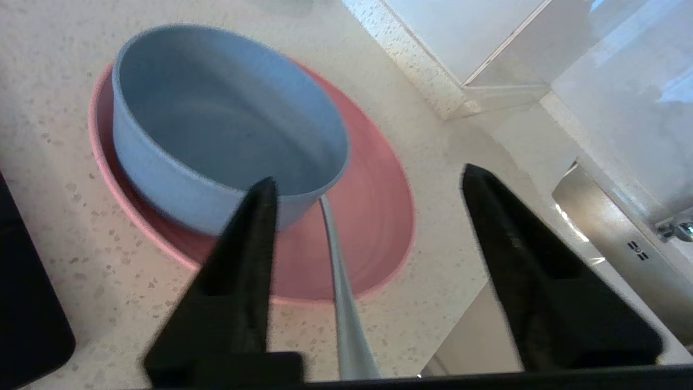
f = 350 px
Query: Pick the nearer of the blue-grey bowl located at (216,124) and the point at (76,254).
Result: The point at (76,254)
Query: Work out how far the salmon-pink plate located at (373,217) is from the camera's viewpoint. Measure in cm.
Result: About 24.2 cm
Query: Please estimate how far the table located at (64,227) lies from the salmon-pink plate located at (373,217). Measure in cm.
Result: About 16.8 cm
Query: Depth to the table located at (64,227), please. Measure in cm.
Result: About 16.0 cm
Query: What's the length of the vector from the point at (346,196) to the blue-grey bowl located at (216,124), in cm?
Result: About 9.7 cm
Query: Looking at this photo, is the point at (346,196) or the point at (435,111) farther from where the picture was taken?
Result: The point at (435,111)
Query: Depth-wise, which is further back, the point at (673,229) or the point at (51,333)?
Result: The point at (673,229)
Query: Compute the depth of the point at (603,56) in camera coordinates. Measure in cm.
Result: About 84.3 cm
